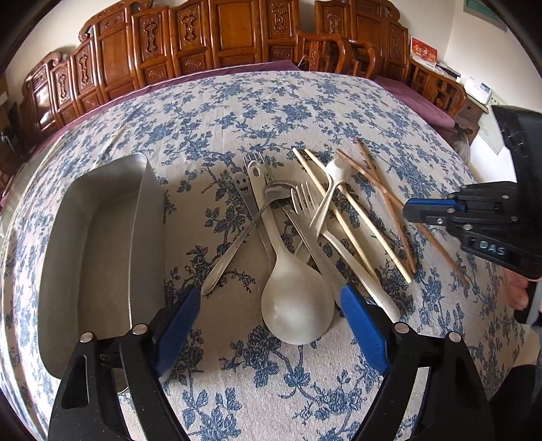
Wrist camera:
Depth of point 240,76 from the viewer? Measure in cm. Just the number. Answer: 43.0
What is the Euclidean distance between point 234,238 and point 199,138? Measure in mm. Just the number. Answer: 176
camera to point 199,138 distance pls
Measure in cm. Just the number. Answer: 26.6
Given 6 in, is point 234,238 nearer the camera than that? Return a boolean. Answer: False
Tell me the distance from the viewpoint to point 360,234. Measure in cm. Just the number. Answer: 18.7
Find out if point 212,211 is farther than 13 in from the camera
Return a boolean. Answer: False
